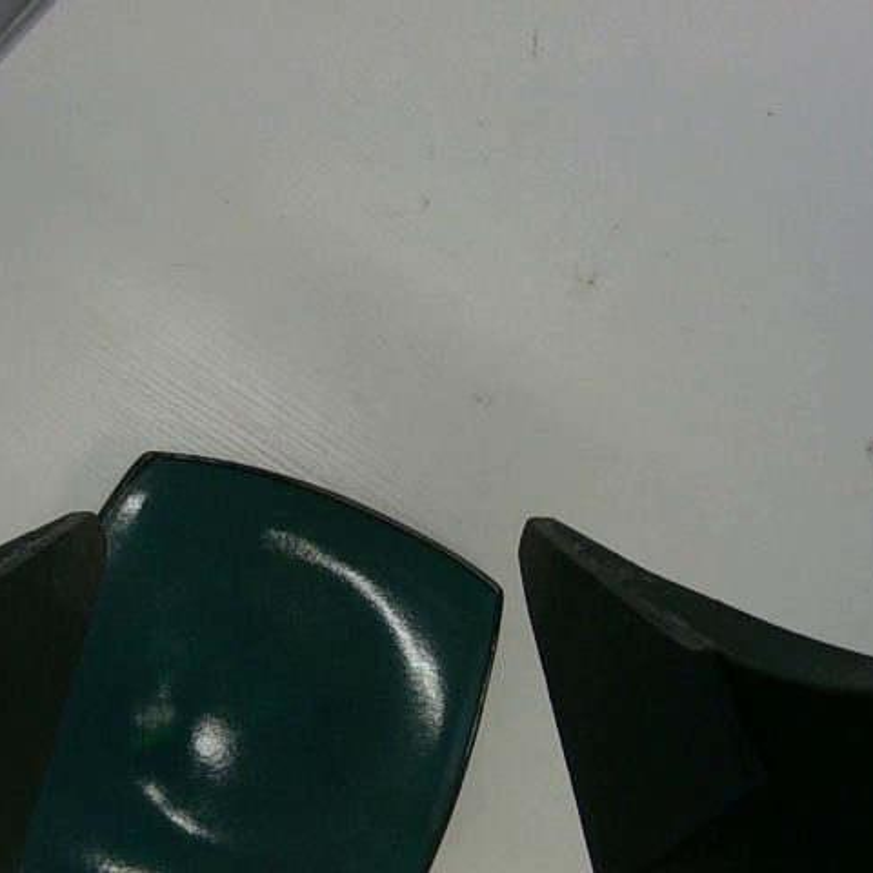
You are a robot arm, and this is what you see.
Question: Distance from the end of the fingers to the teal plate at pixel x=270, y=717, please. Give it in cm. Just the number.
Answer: 16.9

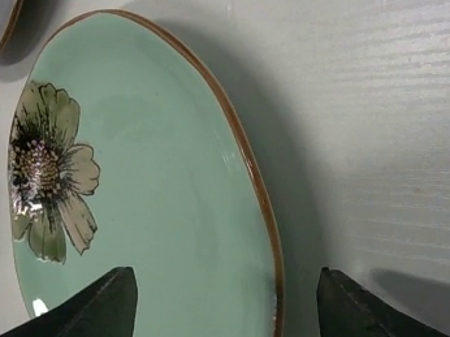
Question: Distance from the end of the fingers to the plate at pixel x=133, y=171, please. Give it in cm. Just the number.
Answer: 9.7

